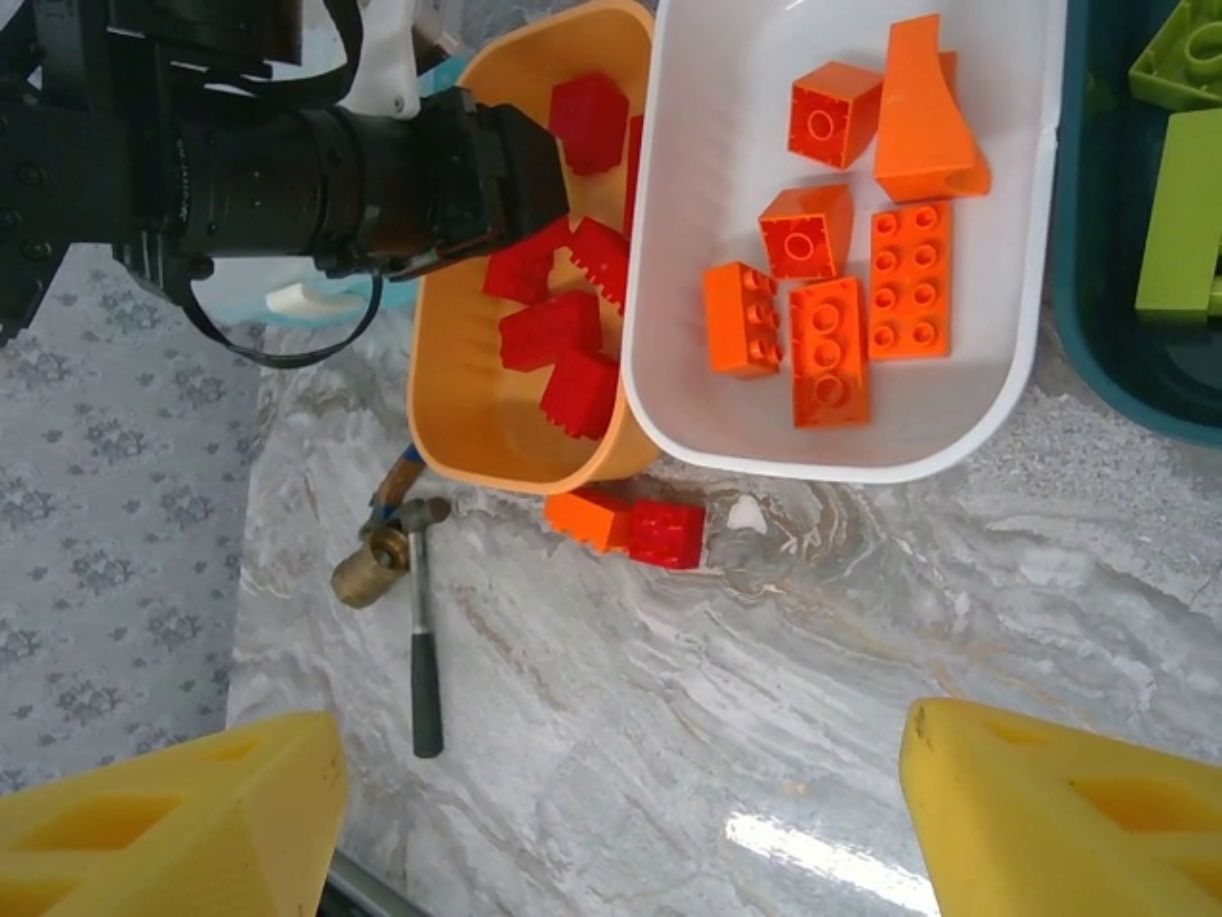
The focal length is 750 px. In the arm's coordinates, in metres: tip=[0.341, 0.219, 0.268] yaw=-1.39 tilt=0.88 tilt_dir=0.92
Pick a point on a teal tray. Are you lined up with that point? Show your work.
Teal tray: at (1156, 373)
Where the gripper would land, going straight down: (1033, 625)
Offset right in the image ≈ 0.050 m
Offset up in the image ≈ 0.088 m
Image right, in the arm's axes = (cos(yaw), sin(yaw)) = (cos(-1.39), sin(-1.39)) = (0.180, -0.984)
Image up, in the arm's axes = (-sin(yaw), cos(yaw)) = (0.984, 0.180)
Move = offset right × image right + offset up × image up = 0.050 × (0.180, -0.984) + 0.088 × (0.984, 0.180) = (0.096, -0.033) m
Goal = tip + move = (0.341, 0.219) + (0.096, -0.033) = (0.437, 0.186) m
Distance to move = √(0.096² + (-0.033)²) = 0.102 m
Lined up (within 0.02 m)? 0.102 ≥ 0.02, so no
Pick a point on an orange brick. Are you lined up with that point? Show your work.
Orange brick: at (739, 295)
Where the gripper would land, going straight down: (1033, 625)
Offset right in the image ≈ -0.095 m
Offset up in the image ≈ 0.144 m
Image right, in the arm's axes = (cos(yaw), sin(yaw)) = (cos(-1.39), sin(-1.39)) = (0.180, -0.984)
Image up, in the arm's axes = (-sin(yaw), cos(yaw)) = (0.984, 0.180)
Move = offset right × image right + offset up × image up = -0.095 × (0.180, -0.984) + 0.144 × (0.984, 0.180) = (0.125, 0.119) m
Goal = tip + move = (0.341, 0.219) + (0.125, 0.119) = (0.466, 0.338) m
Distance to move = √(0.125² + 0.119²) = 0.173 m
Lined up (within 0.02 m)? 0.173 ≥ 0.02, so no
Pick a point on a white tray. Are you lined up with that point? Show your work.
White tray: at (728, 56)
Where the gripper would land, going straight down: (1033, 625)
Offset right in the image ≈ -0.095 m
Offset up in the image ≈ 0.265 m
Image right, in the arm's axes = (cos(yaw), sin(yaw)) = (cos(-1.39), sin(-1.39)) = (0.180, -0.984)
Image up, in the arm's axes = (-sin(yaw), cos(yaw)) = (0.984, 0.180)
Move = offset right × image right + offset up × image up = -0.095 × (0.180, -0.984) + 0.265 × (0.984, 0.180) = (0.244, 0.141) m
Goal = tip + move = (0.341, 0.219) + (0.244, 0.141) = (0.585, 0.360) m
Distance to move = √(0.244² + 0.141²) = 0.282 m
Lined up (within 0.02 m)? 0.282 ≥ 0.02, so no
